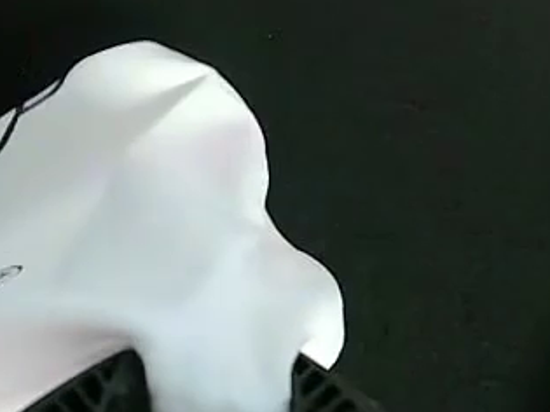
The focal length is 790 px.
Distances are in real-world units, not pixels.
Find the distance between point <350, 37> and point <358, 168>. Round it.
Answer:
2 in
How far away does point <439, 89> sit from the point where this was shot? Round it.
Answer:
12 in
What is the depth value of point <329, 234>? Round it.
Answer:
12 in
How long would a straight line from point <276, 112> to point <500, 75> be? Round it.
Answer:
3 in
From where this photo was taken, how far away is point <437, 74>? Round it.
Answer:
13 in
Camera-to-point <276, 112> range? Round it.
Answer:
12 in
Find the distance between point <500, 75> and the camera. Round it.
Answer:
13 in
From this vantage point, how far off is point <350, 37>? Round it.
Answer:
12 in
